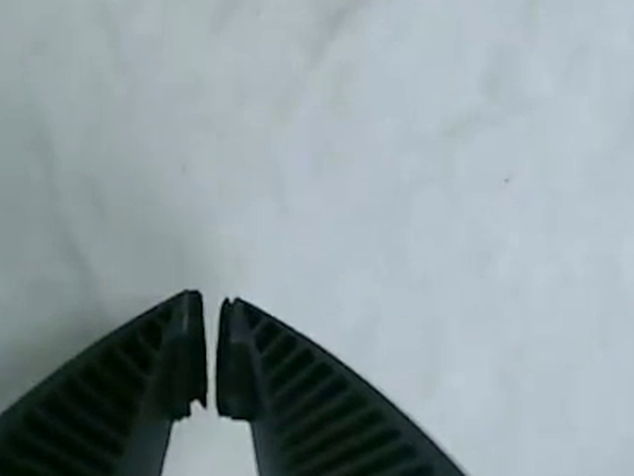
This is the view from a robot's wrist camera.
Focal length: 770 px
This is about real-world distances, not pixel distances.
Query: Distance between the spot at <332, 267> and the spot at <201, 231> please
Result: My estimate is 2.9 cm.
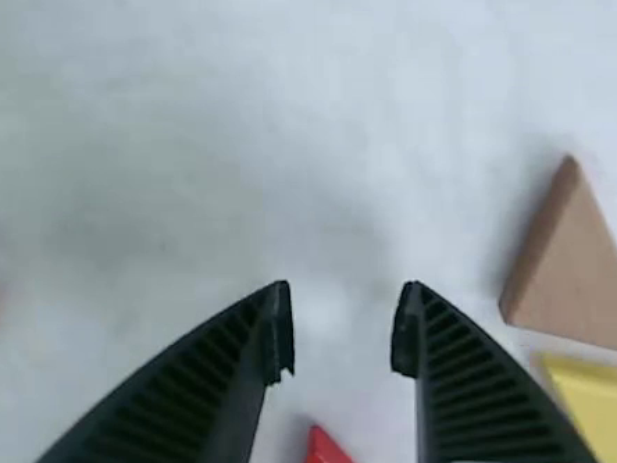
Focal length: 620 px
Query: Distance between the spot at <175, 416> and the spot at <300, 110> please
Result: My estimate is 5.6 cm.
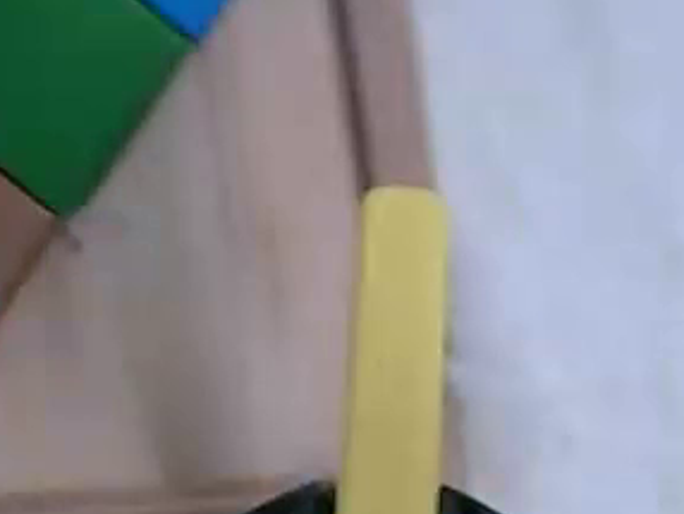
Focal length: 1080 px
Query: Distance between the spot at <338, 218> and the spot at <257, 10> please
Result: My estimate is 3.4 cm.
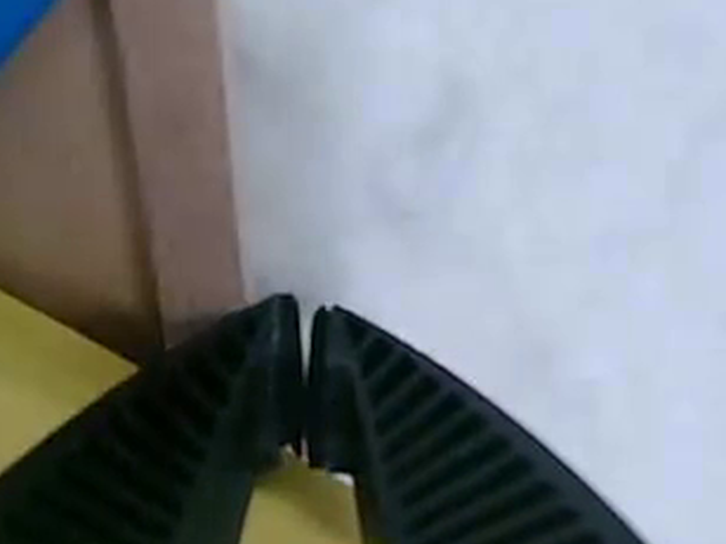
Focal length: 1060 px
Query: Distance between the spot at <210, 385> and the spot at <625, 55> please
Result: My estimate is 5.5 cm.
